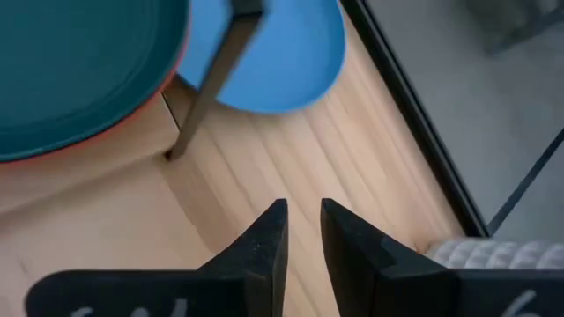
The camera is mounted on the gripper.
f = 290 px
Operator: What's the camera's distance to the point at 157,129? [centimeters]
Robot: 18.6 centimeters.
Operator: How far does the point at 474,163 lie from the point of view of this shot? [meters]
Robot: 1.742 meters.
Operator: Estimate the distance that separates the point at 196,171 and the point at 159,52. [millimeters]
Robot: 97 millimeters.
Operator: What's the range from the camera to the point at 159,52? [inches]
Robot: 6.5 inches.
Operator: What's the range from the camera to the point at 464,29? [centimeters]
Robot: 200.1 centimeters.
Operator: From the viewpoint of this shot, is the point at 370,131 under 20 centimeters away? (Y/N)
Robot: N.
